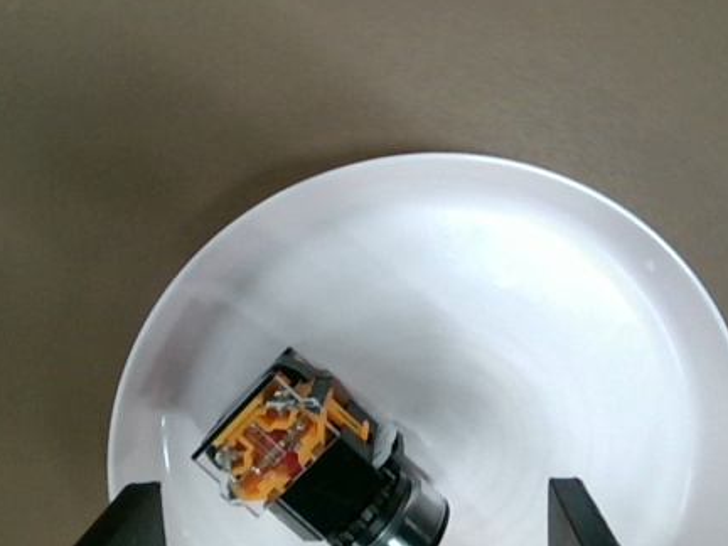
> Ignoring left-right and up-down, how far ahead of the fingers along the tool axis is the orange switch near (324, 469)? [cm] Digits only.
0.8
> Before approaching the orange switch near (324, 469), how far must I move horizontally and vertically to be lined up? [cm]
left by 0.9; up by 0.2
